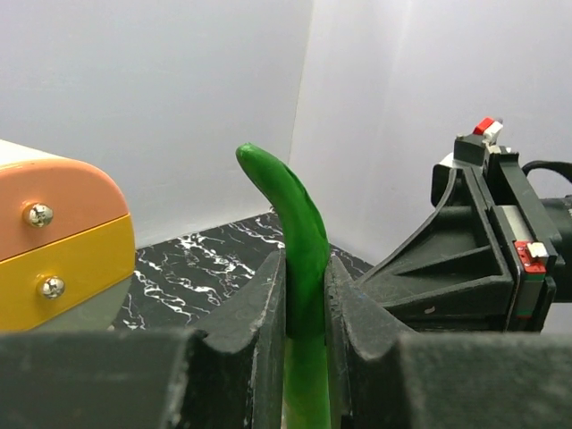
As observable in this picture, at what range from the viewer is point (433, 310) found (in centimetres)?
16.9

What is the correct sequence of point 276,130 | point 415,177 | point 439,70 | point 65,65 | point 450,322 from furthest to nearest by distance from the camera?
point 276,130, point 415,177, point 439,70, point 65,65, point 450,322

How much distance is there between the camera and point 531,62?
21.73 inches

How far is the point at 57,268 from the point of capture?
0.39 metres

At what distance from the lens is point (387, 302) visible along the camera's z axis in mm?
176

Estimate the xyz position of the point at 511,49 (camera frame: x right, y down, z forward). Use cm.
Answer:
(34.7, -25.3, 56.7)

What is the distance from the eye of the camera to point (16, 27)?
1.650 feet

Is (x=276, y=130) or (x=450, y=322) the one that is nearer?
(x=450, y=322)

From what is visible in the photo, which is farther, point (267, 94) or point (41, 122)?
point (267, 94)

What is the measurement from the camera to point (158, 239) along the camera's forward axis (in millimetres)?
766

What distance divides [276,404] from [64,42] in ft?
2.00

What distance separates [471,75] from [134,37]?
21.18 inches

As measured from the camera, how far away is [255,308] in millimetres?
93

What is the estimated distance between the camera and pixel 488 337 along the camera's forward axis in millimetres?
33

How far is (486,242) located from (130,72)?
1.975ft

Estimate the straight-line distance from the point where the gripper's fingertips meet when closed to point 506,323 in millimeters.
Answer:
98

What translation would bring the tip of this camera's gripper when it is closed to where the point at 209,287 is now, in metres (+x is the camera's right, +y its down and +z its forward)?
(-0.131, 0.099, 0.491)

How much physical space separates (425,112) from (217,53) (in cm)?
39.3

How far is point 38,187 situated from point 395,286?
1.070 ft

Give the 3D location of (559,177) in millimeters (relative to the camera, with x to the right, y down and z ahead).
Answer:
(413, -56, 551)

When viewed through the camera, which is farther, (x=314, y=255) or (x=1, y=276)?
(x=1, y=276)

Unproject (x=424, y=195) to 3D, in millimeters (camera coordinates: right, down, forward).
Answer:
(264, -36, 715)

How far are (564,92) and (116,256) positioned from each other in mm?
640

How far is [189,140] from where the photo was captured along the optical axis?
0.74 meters

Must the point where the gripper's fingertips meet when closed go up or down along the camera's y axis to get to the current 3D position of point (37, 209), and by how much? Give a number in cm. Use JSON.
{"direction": "up", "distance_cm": 2.4}

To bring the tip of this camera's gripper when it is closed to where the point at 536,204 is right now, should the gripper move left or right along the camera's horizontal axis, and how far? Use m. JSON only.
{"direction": "right", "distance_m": 0.113}

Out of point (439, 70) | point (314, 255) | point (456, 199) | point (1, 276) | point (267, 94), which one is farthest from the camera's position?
point (267, 94)
